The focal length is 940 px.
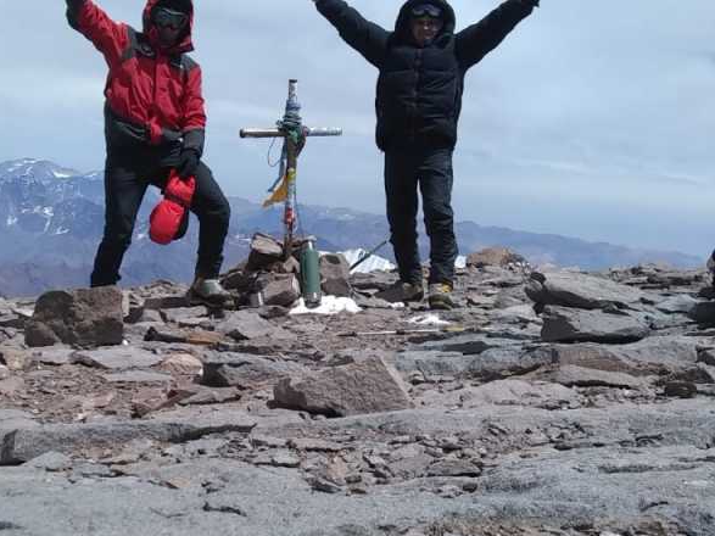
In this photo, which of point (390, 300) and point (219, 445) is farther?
point (390, 300)

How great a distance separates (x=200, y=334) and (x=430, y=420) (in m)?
3.40

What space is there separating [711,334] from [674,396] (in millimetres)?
2220

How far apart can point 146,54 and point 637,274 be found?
6700 mm

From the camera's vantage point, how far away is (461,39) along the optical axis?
318 inches

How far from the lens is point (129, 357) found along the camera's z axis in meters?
5.77

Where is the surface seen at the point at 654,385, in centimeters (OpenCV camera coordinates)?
(136, 54, 449)

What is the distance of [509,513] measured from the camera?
96.3 inches

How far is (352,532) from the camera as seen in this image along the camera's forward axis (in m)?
2.33

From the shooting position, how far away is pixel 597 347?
5.09m

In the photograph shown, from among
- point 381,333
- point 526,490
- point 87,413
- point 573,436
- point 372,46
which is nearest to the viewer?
point 526,490

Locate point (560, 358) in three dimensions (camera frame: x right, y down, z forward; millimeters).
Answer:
(1029, 462, 4932)

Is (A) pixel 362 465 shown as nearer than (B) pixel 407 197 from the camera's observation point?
Yes

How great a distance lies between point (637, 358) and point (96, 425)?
292cm

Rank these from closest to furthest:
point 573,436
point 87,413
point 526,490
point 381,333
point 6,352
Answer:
point 526,490, point 573,436, point 87,413, point 6,352, point 381,333

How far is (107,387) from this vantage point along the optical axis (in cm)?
507

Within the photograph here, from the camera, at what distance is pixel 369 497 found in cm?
269

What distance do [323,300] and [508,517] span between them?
596 centimetres

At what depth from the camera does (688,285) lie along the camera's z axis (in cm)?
1005

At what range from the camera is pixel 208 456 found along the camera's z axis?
129 inches

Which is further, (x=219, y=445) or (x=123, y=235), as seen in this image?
(x=123, y=235)

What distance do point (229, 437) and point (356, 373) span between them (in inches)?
26.2

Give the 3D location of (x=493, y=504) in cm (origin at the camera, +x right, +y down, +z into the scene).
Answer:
(35, 62, 250)
